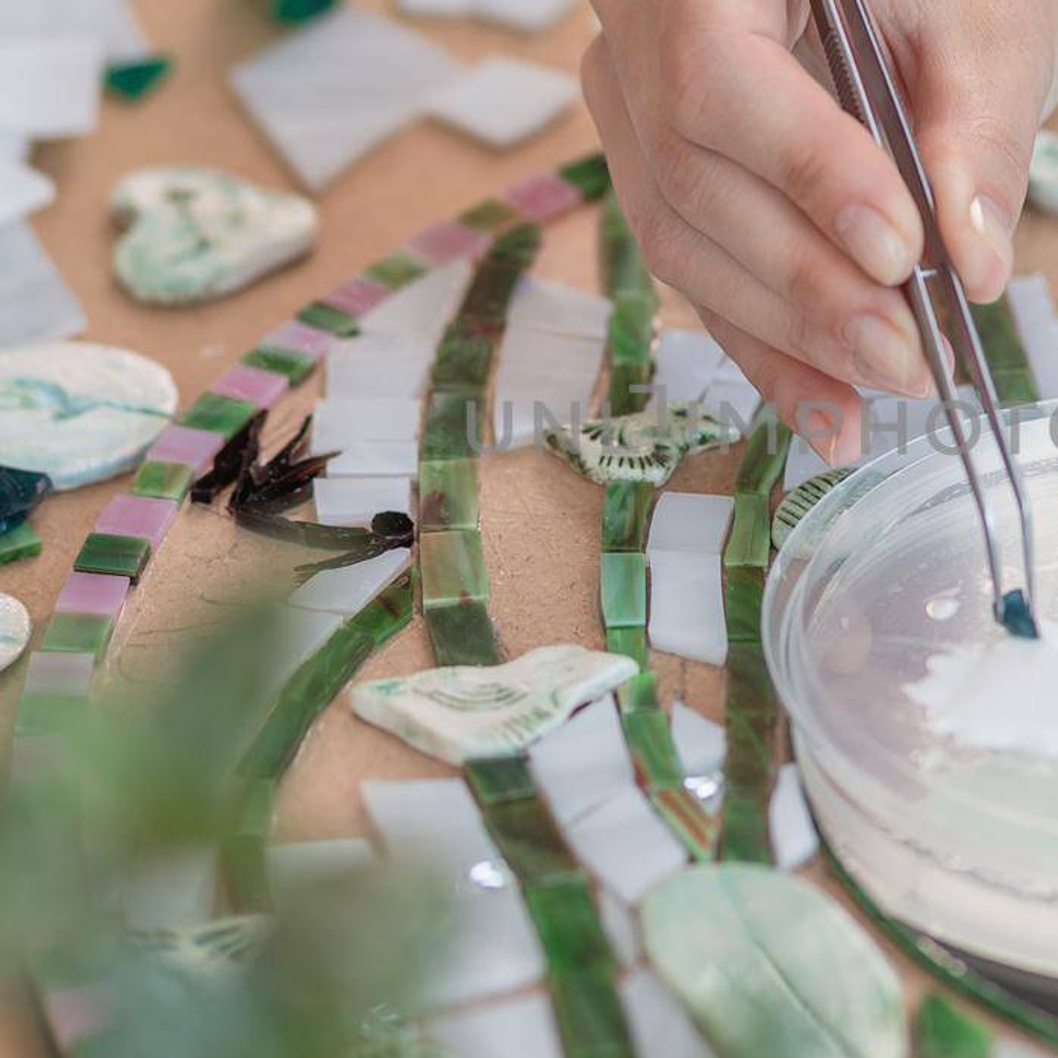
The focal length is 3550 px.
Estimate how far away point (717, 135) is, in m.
0.466
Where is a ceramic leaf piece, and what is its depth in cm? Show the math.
Pixel: (488, 702)
Opposite edges: (364, 722), (634, 673)
Span in pixels = sqrt((634 - 364)^2 + (722 - 673)^2) = 274 px
Actual span: about 3.5 cm
Distance = focal length * actual span / span in pixels = 3550 * 3.5 / 274 = 45.3 cm
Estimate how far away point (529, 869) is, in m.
0.438
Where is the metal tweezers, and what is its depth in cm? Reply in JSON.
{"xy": [890, 135], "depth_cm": 47.5}
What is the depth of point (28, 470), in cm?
50.8
